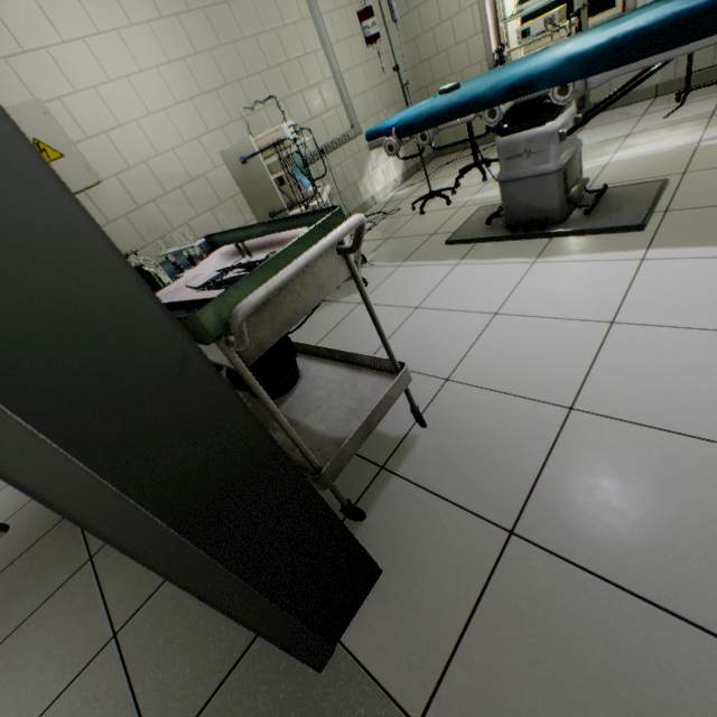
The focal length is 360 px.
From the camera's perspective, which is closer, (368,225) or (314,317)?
(314,317)

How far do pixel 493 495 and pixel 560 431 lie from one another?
0.32 m

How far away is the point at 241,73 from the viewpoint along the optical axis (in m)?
3.15

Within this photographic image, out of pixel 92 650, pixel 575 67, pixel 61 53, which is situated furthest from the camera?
pixel 61 53

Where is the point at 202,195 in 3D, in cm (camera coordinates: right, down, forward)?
(-135, -141, 309)

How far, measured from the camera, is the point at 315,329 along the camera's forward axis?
250cm

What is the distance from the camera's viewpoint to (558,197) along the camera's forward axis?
2.12 m

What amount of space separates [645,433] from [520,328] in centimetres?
70

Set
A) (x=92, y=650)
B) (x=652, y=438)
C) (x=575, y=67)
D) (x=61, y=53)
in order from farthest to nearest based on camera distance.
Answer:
(x=61, y=53)
(x=575, y=67)
(x=92, y=650)
(x=652, y=438)

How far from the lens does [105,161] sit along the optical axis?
103 inches

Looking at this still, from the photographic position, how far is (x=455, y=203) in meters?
3.36

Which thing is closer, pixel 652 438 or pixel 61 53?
pixel 652 438

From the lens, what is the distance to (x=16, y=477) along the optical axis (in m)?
0.46

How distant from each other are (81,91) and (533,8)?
3.61 m

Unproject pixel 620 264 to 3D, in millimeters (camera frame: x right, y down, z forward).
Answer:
(1275, -456, 1747)

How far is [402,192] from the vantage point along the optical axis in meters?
4.43

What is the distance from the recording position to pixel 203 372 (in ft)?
2.01

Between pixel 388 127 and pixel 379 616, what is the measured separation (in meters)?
2.57

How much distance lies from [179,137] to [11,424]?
3.25 meters

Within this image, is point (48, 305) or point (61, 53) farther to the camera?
point (61, 53)

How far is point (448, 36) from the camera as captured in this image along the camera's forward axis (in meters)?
4.13

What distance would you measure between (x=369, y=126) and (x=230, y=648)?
4.83 meters

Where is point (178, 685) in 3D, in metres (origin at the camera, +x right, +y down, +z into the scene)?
(-0.54, 0.97, 1.07)
